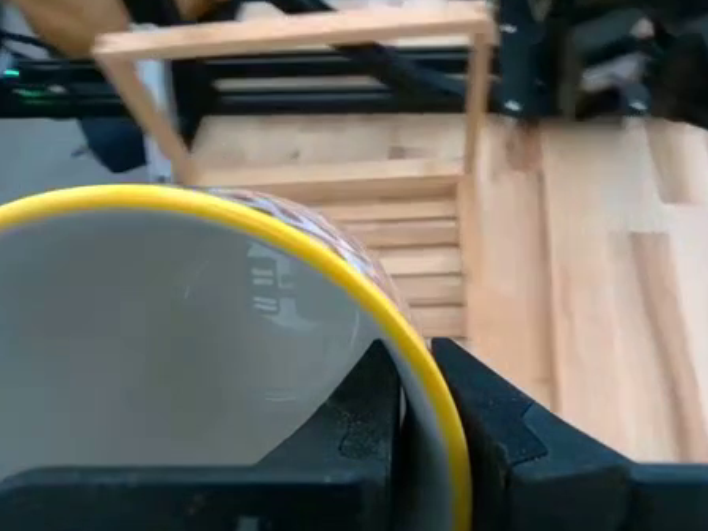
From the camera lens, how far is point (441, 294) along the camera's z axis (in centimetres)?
40.0

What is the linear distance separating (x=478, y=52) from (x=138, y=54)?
22.7cm

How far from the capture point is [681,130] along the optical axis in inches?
17.63

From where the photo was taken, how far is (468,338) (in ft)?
1.192

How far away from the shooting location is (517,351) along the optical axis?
0.370m

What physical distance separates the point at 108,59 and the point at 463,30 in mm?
237

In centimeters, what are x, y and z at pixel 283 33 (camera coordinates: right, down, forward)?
(-4.6, -15.0, 33.5)

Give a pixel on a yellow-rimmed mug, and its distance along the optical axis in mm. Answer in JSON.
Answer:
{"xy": [152, 354], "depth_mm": 122}

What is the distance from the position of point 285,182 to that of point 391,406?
0.395 meters

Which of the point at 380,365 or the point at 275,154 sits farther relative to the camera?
the point at 275,154

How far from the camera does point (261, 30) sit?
34.0 cm

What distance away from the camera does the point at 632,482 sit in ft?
0.123

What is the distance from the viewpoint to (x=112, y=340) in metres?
0.116

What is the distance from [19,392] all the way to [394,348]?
84 mm

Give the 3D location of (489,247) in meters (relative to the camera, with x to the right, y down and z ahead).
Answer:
(0.111, -0.015, 0.416)

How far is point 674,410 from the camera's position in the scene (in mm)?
335

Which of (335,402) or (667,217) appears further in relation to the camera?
(667,217)

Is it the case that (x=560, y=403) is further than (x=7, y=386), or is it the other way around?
(x=560, y=403)
